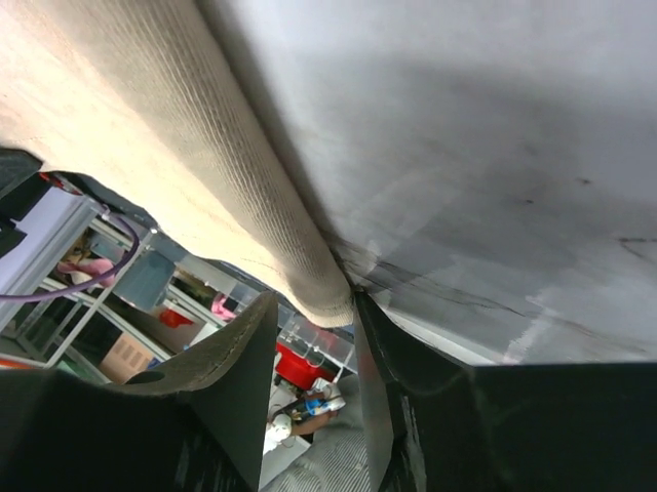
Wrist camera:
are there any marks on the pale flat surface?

yes, some dark marks.

How far is the point at 154,123 from me, looking through this camera? Roughly is fine. Don't use digits.

sixty-seven millimetres

how far apart the point at 154,123 and the spot at pixel 236,56
Roughly is fine. Don't use digits.

twenty millimetres

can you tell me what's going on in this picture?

a dark two-fingered gripper is at the edge of a ribbed beige cloth lying on a scuffed grey-white surface, with a cluttered room and shelves in the background.

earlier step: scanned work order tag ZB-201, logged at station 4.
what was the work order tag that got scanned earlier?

the work order tag was ZB-201.

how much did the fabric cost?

can't tell from the photo.

